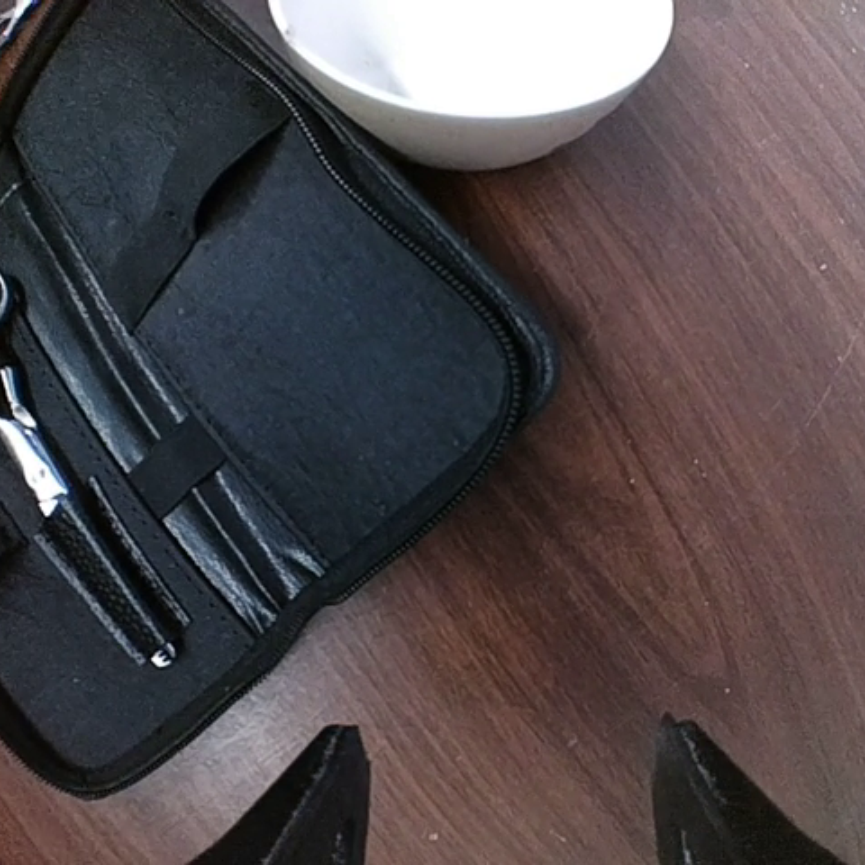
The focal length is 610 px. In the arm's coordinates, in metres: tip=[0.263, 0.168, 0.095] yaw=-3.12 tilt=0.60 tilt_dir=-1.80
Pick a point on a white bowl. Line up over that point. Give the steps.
White bowl: pixel (474, 85)
Spot straight below the gripper: (462, 658)
Gap right in the picture ≈ 0.002 m
Gap up in the picture ≈ 0.187 m
Picture right, in the arm's axes = (cos(yaw), sin(yaw)) = (cos(-3.12), sin(-3.12)) = (-1.000, -0.022)
Picture up, in the arm's axes = (-sin(yaw), cos(yaw)) = (0.022, -1.000)
Move = gap right × picture right + gap up × picture up = 0.002 × (-1.000, -0.022) + 0.187 × (0.022, -1.000) = (0.002, -0.187) m
New position = tip + move = (0.263, 0.168) + (0.002, -0.187) = (0.265, -0.019) m
Length of the move = √(0.002² + (-0.187)²) = 0.187 m
Lined up already (within 0.02 m)? 0.187 ≥ 0.02, so no
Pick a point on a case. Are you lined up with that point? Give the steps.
Case: pixel (273, 364)
Spot straight below the gripper: (462, 658)
Gap right in the picture ≈ -0.052 m
Gap up in the picture ≈ 0.082 m
Picture right, in the arm's axes = (cos(yaw), sin(yaw)) = (cos(-3.12), sin(-3.12)) = (-1.000, -0.022)
Picture up, in the arm's axes = (-sin(yaw), cos(yaw)) = (0.022, -1.000)
Move = gap right × picture right + gap up × picture up = -0.052 × (-1.000, -0.022) + 0.082 × (0.022, -1.000) = (0.054, -0.081) m
New position = tip + move = (0.263, 0.168) + (0.054, -0.081) = (0.317, 0.087) m
Length of the move = √(0.054² + (-0.081)²) = 0.097 m
Lined up (within 0.02 m)? 0.097 ≥ 0.02, so no
